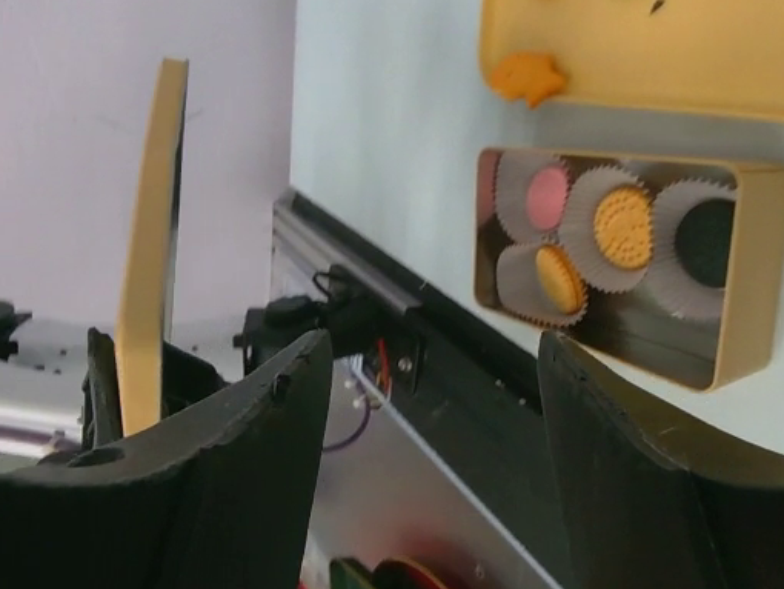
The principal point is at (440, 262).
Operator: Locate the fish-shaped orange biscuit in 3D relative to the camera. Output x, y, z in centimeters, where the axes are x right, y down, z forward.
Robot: (5.9, -12.5, 40.5)
